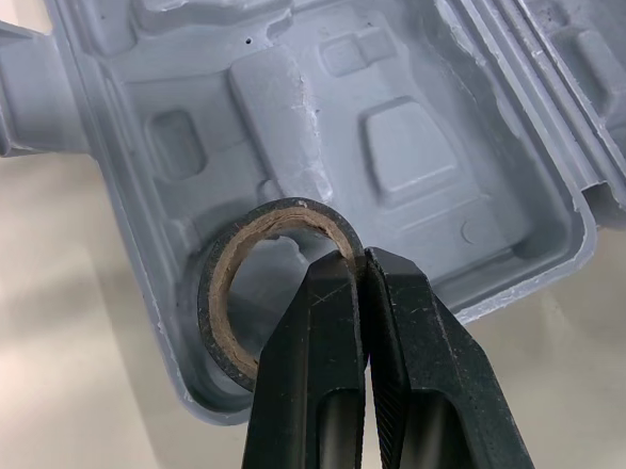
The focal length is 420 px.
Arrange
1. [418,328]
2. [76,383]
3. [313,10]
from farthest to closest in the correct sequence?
[313,10]
[76,383]
[418,328]

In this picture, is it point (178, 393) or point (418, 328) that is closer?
point (418, 328)

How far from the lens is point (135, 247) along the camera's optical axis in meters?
0.105

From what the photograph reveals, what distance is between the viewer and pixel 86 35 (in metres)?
0.129

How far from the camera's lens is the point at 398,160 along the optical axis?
5.08 inches

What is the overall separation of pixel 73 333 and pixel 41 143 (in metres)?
0.053

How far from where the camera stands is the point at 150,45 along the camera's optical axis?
134 millimetres

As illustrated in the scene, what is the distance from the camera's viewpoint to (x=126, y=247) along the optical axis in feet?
0.345

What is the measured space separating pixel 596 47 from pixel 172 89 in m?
0.144

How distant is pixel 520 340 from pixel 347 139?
80mm

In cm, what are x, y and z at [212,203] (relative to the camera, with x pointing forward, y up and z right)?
(12.1, 0.9, -2.8)

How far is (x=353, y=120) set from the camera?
0.432ft

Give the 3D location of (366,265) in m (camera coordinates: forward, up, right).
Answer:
(0.092, -0.007, 0.012)

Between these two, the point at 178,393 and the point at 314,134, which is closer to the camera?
the point at 178,393

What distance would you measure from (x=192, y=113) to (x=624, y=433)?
0.519 feet

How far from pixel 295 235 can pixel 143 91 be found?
68 millimetres

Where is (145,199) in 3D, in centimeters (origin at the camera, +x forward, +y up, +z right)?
(11.7, 1.0, -4.7)

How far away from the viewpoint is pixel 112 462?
0.367ft

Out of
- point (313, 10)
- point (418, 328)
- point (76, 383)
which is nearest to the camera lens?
point (418, 328)

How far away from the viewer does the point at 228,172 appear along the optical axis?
124 millimetres

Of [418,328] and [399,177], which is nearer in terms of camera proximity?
[418,328]

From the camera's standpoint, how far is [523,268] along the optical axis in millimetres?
115

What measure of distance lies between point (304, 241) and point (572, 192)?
7.5cm
